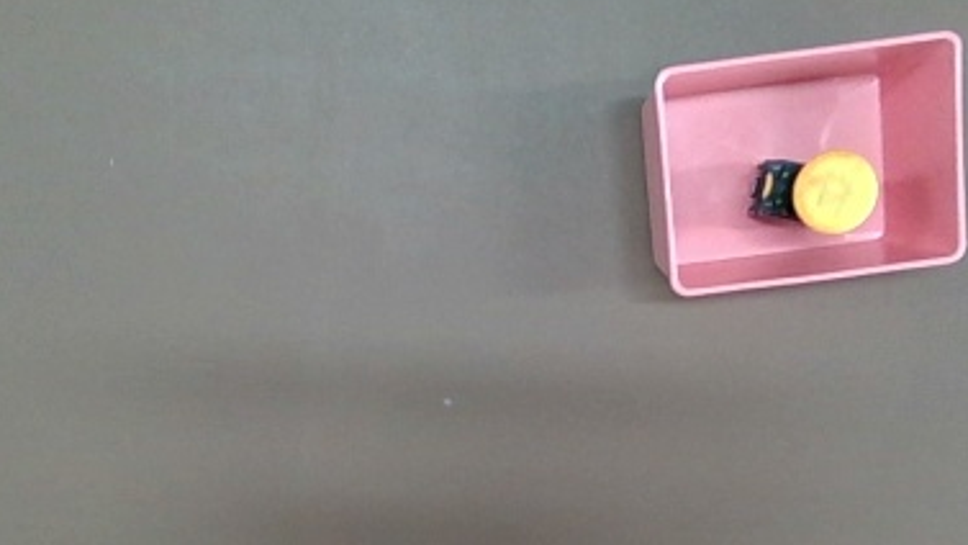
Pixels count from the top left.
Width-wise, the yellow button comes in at 3.9 cm.
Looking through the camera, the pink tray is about 53.2 cm away.
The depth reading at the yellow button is 46.6 cm.
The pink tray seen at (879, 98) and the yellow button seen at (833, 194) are 10.8 cm apart.
